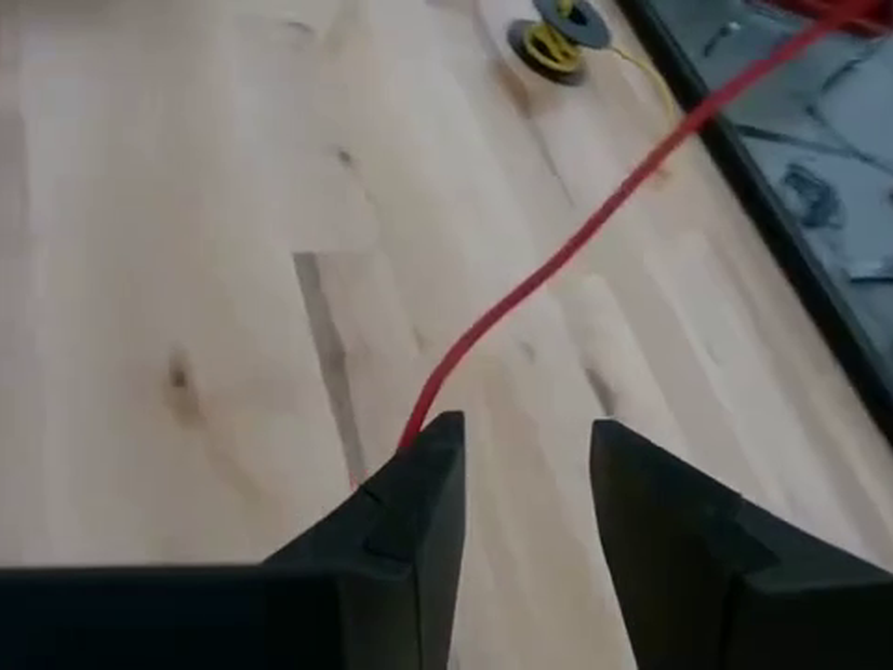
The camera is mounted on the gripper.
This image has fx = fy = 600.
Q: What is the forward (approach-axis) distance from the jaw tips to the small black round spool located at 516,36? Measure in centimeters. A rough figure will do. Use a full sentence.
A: Measured along the approach axis, the fingertips are short of the small black round spool located at 516,36 by 39 centimeters.
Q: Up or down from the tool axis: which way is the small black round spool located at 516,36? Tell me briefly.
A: Go up.
